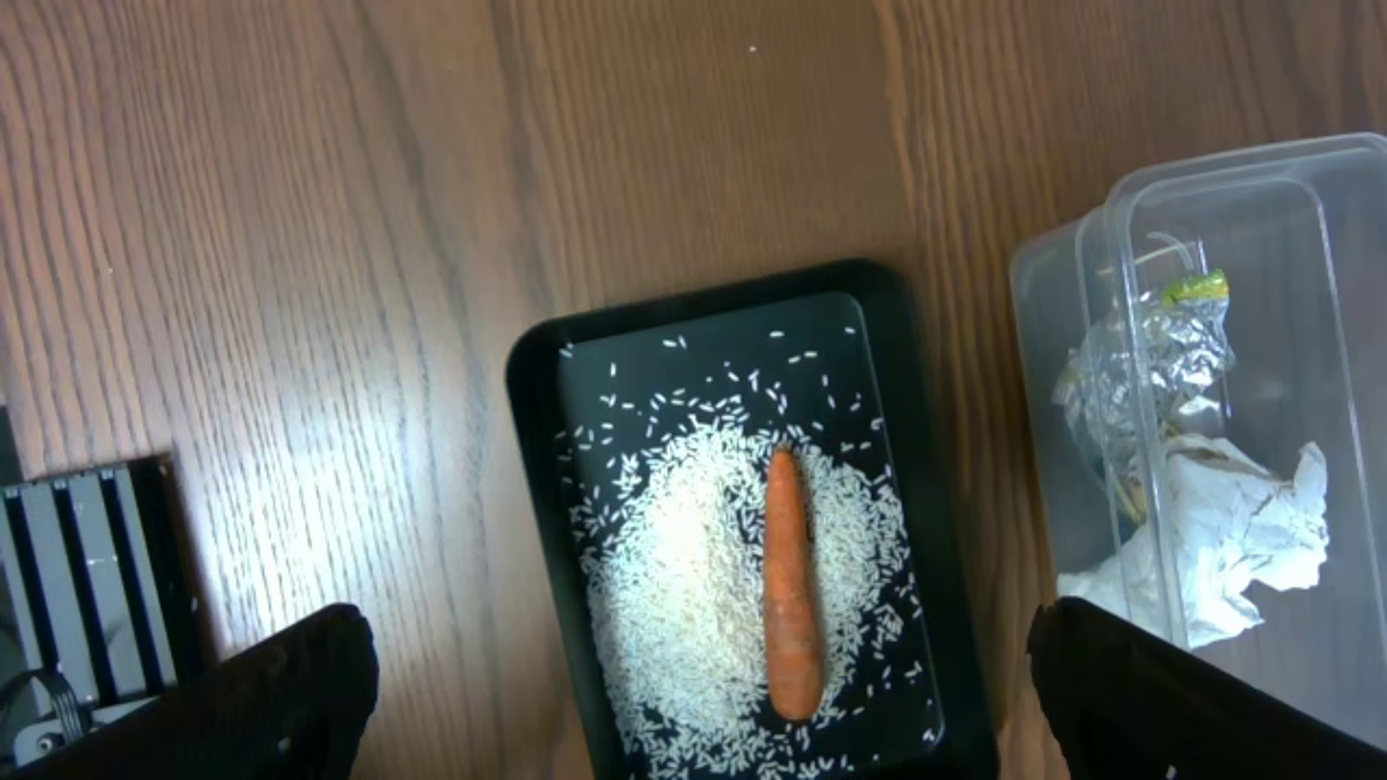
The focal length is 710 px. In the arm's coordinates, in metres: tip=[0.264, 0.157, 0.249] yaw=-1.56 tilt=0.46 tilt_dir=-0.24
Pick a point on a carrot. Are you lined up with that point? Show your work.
Carrot: at (789, 575)
Where the gripper would land: (632, 453)
Error right in the picture ≈ 0.077 m
Error up in the picture ≈ -0.059 m
Picture right, in the arm's axes = (cos(yaw), sin(yaw)) = (cos(-1.56), sin(-1.56)) = (0.011, -1.000)
Picture up, in the arm's axes = (-sin(yaw), cos(yaw)) = (1.000, 0.011)
Move = error right × picture right + error up × picture up = 0.077 × (0.011, -1.000) + (-0.059) × (1.000, 0.011) = (-0.058, -0.078) m
Target = tip + move = (0.264, 0.157) + (-0.058, -0.078) = (0.206, 0.079) m
Length of the move = √((-0.058)² + (-0.078)²) = 0.097 m
Lined up (within 0.02 m)? 0.097 ≥ 0.02, so no
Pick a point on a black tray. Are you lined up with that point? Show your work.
Black tray: at (568, 586)
Where the gripper would land: (632, 453)
Error right in the picture ≈ -0.031 m
Error up in the picture ≈ -0.067 m
Picture right, in the arm's axes = (cos(yaw), sin(yaw)) = (cos(-1.56), sin(-1.56)) = (0.011, -1.000)
Picture up, in the arm's axes = (-sin(yaw), cos(yaw)) = (1.000, 0.011)
Move = error right × picture right + error up × picture up = -0.031 × (0.011, -1.000) + (-0.067) × (1.000, 0.011) = (-0.067, 0.030) m
Target = tip + move = (0.264, 0.157) + (-0.067, 0.030) = (0.197, 0.187) m
Length of the move = √((-0.067)² + 0.030²) = 0.073 m
Lined up (within 0.02 m)? 0.073 ≥ 0.02, so no
